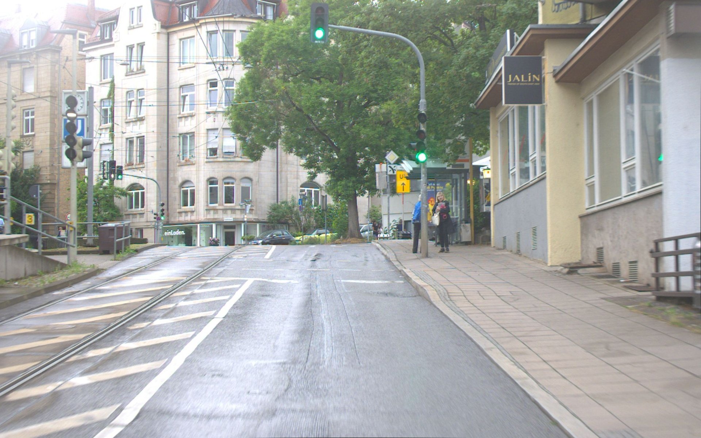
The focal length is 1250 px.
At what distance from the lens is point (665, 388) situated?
9703 millimetres

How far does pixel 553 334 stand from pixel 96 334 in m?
4.92

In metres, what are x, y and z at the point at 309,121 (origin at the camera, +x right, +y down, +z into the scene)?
(-2.30, -5.43, 73.66)

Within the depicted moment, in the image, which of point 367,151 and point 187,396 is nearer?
point 187,396

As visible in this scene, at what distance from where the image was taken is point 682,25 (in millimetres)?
17755

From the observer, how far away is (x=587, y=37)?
25.4m

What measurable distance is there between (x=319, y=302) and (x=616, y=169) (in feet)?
30.9

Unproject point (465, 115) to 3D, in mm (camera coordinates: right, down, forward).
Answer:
(3838, -3237, 41025)

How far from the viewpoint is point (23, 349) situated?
11.9m

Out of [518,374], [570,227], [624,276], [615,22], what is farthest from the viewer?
[570,227]

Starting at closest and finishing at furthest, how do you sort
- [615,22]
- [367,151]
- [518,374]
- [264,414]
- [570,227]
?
[264,414], [518,374], [615,22], [570,227], [367,151]

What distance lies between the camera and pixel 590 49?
2561 centimetres

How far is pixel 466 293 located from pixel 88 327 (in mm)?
7197

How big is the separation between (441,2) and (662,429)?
107 ft

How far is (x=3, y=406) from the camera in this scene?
8572mm

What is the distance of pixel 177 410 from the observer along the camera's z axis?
865 cm

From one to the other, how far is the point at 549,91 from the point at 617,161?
6.48 ft

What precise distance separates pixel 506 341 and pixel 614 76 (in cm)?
1145

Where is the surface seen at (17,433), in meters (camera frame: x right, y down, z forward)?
(-2.00, 1.32, 7.59)

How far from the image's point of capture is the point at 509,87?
31.7 m

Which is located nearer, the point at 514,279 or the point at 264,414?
the point at 264,414

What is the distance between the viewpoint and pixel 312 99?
69867 millimetres
